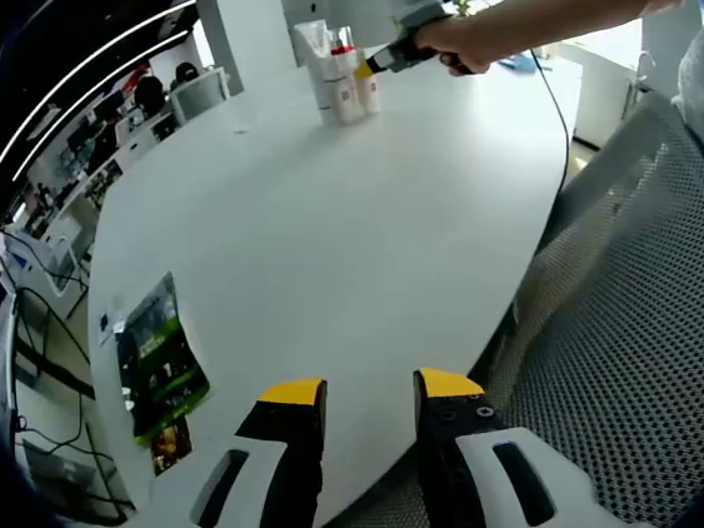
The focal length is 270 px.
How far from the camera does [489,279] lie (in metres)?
0.179

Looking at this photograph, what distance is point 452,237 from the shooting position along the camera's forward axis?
0.210 m

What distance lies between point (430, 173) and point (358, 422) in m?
0.247

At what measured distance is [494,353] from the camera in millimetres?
152

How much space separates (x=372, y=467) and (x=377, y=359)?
0.071 meters

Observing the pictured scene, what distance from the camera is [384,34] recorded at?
2.015 metres

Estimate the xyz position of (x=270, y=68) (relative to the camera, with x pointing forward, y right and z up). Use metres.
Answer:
(2.183, -0.923, 2.076)

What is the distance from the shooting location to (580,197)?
188 mm

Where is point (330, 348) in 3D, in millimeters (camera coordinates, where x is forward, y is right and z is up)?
(174, -15, -57)

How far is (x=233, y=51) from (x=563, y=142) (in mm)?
2880

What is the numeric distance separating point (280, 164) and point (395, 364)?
30.2 centimetres

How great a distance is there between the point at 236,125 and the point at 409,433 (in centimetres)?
67.1

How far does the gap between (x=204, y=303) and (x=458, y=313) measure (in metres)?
0.217

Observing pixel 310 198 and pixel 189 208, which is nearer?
pixel 310 198

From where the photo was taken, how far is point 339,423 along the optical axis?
0.466 feet

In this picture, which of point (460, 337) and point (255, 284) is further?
point (255, 284)

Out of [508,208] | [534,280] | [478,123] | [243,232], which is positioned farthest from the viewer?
[478,123]

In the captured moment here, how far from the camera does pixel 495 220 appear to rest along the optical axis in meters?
0.210

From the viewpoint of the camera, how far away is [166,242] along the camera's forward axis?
29.7cm

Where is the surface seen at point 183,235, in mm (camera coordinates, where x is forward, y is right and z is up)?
(295, -222, 34)

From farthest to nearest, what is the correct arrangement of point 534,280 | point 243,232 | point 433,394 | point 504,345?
point 243,232 → point 534,280 → point 504,345 → point 433,394

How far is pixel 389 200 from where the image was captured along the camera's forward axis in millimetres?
251

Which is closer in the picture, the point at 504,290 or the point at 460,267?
the point at 504,290
